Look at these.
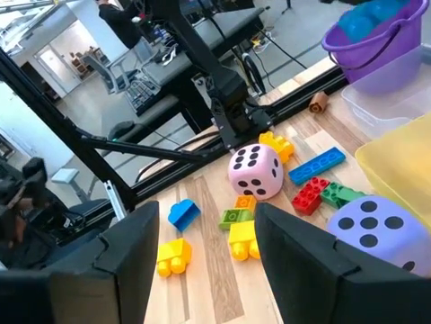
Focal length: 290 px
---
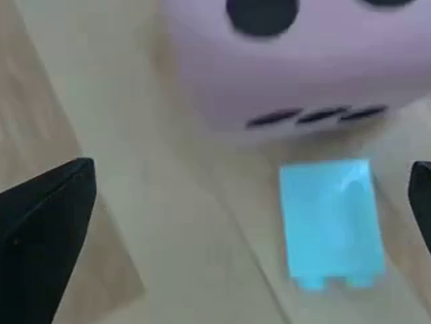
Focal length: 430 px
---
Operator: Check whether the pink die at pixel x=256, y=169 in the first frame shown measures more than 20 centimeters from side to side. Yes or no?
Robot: no
